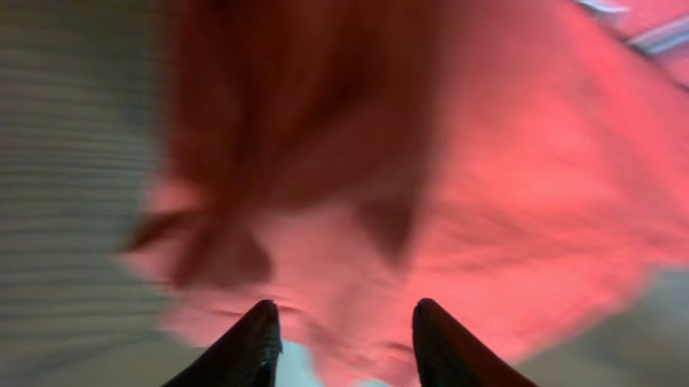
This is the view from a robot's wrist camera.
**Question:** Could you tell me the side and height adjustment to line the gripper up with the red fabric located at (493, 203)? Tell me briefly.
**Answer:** Slide 2.3 inches right and 0.3 inches up.

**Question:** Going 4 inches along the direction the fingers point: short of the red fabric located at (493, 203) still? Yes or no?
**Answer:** no

